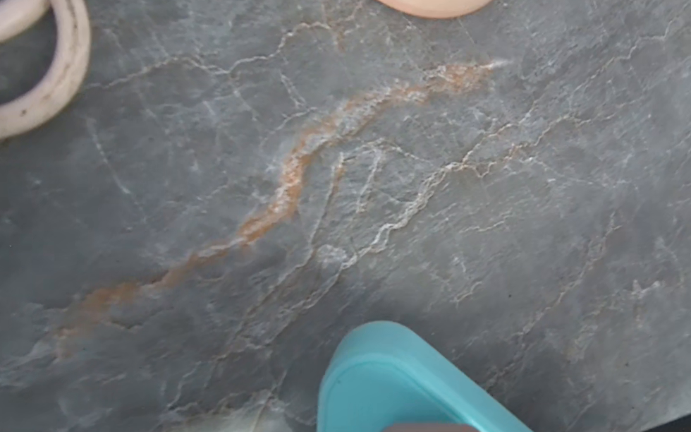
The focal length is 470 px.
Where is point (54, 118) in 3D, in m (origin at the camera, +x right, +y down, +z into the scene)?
(-0.077, -0.024, 0.147)

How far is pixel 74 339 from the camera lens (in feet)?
0.468

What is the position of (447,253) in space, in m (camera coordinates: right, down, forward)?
(0.039, 0.014, 0.176)

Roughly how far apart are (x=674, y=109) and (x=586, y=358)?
0.124 metres

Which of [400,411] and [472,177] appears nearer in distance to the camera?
[400,411]

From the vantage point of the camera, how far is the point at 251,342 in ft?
0.507

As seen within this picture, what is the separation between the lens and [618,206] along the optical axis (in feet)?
0.658

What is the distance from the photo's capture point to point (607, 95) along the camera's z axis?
0.668 ft

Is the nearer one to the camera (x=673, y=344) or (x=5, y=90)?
(x=5, y=90)

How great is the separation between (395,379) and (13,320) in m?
0.104

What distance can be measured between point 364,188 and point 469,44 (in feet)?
0.227

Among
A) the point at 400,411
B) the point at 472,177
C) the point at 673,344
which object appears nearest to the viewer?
the point at 400,411

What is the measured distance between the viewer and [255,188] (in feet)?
0.522

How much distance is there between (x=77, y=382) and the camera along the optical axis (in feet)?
0.465

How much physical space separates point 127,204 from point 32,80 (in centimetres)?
3.8

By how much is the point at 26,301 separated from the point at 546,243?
0.573ft

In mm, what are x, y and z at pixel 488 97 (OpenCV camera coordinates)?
(57, -44, 186)

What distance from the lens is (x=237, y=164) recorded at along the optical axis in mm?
158

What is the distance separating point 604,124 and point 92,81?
0.633 feet

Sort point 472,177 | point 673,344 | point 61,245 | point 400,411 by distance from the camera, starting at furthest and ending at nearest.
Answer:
point 673,344
point 472,177
point 61,245
point 400,411

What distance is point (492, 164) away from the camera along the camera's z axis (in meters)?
0.184

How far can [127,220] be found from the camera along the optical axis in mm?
149
